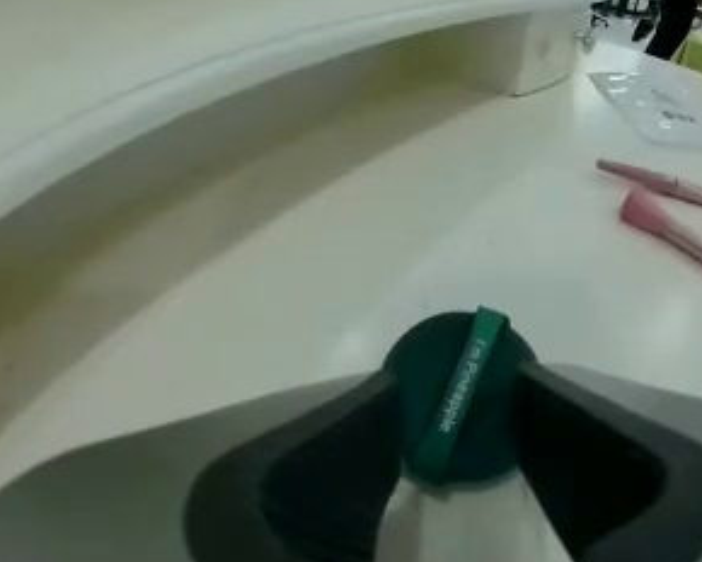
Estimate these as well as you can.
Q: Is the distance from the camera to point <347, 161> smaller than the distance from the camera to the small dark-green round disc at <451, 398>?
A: No.
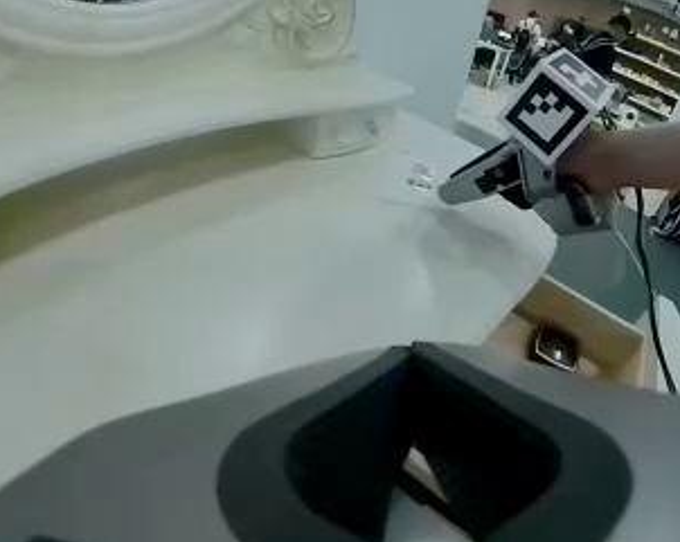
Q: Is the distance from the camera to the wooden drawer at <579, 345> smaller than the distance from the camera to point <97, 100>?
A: No.
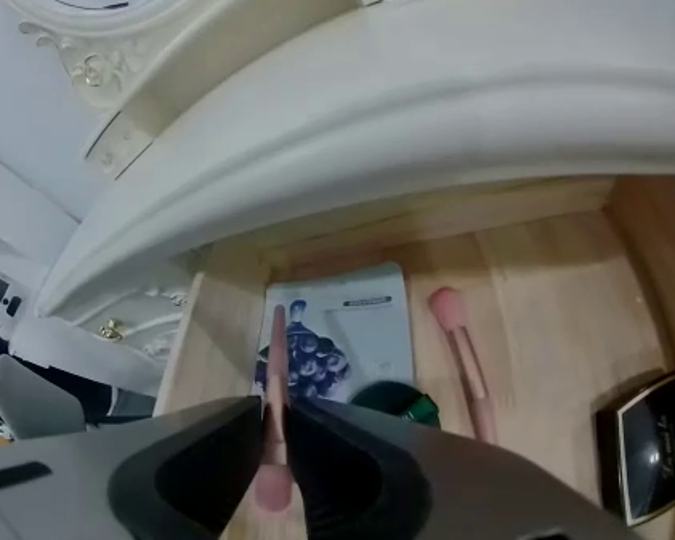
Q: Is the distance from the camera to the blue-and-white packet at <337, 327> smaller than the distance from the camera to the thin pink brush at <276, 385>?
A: No.
